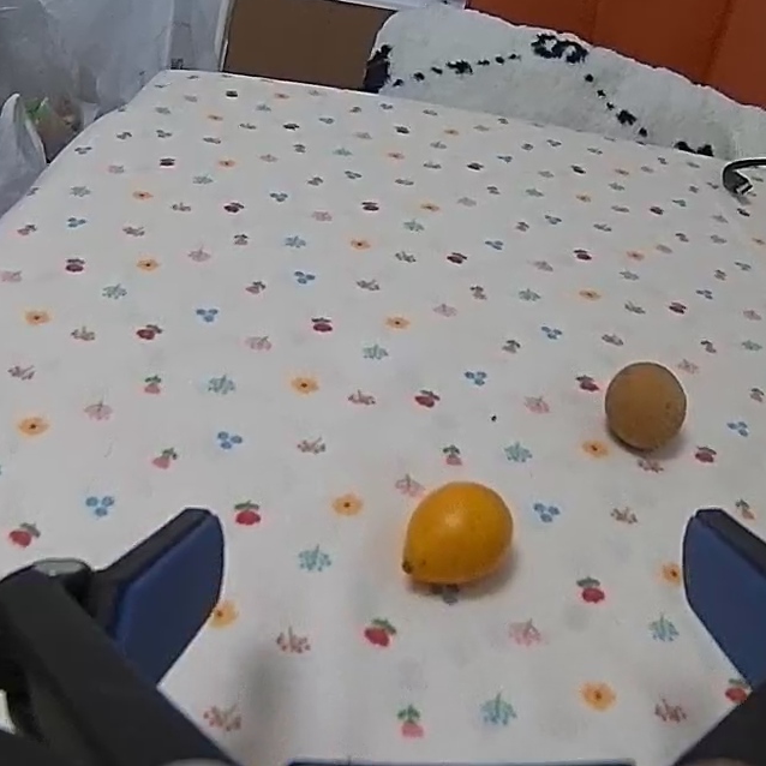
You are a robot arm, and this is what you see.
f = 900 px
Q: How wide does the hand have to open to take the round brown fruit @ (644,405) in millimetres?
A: 26 millimeters.
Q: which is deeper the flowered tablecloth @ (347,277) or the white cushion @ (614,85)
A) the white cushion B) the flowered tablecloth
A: A) the white cushion
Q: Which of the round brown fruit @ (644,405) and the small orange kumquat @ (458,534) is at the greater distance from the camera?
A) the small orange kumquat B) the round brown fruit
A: B) the round brown fruit
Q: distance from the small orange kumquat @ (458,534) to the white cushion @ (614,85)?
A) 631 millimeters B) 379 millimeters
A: A) 631 millimeters
